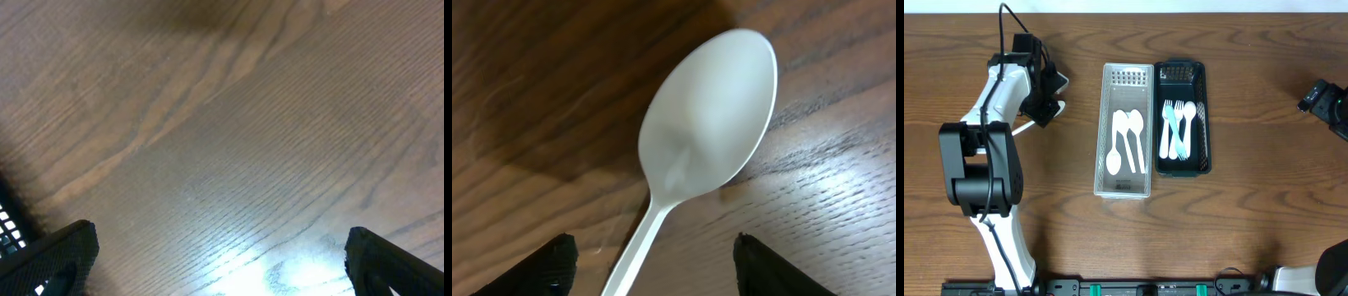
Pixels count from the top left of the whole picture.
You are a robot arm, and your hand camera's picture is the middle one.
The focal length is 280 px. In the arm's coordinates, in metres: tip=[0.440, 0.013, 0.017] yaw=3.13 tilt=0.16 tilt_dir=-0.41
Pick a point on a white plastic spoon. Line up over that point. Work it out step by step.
White plastic spoon: at (705, 125)
Spot straight below the gripper: (656, 213)
Gap right in the image ~ 0.017 m
Gap up in the image ~ 0.040 m
Image right, in the arm's axes = (cos(yaw), sin(yaw)) = (cos(3.13), sin(3.13)) = (-1.000, 0.012)
Image up, in the arm's axes = (-sin(yaw), cos(yaw)) = (-0.012, -1.000)
Move = gap right * image right + gap up * image up = 0.017 * (-1.000, 0.012) + 0.040 * (-0.012, -1.000) = (-0.017, -0.040) m
New position = tip + move = (0.440, 0.013) + (-0.017, -0.040) = (0.423, -0.027) m
Length of the move = sqrt((-0.017)**2 + (-0.040)**2) = 0.043 m
Already lined up (within 0.02 m)? 0.043 >= 0.02, so no
